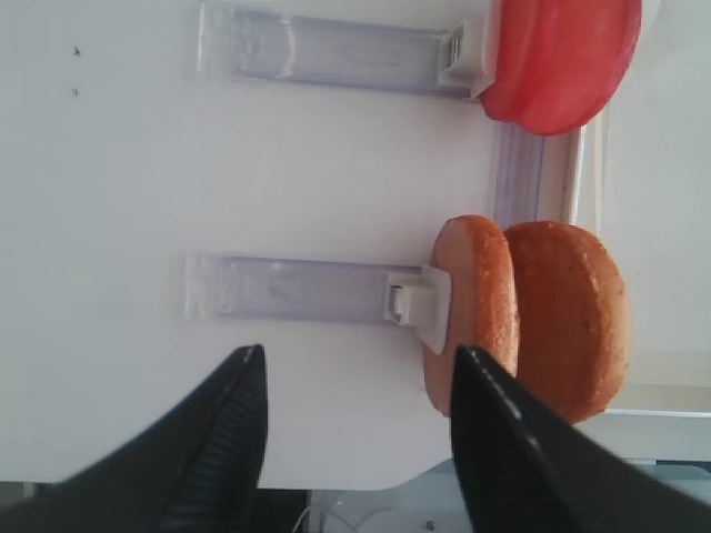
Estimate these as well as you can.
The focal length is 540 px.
camera-to-tomato slices @ (x=561, y=56) distance = 23.4 centimetres
greater camera distance (point (x=190, y=459), point (x=498, y=287)) = Point (x=498, y=287)
the bun halves @ (x=544, y=323) range from camera = 24.1 centimetres
camera range to point (x=206, y=509) = 7.7 centimetres
point (x=227, y=172) camera distance = 29.2 centimetres
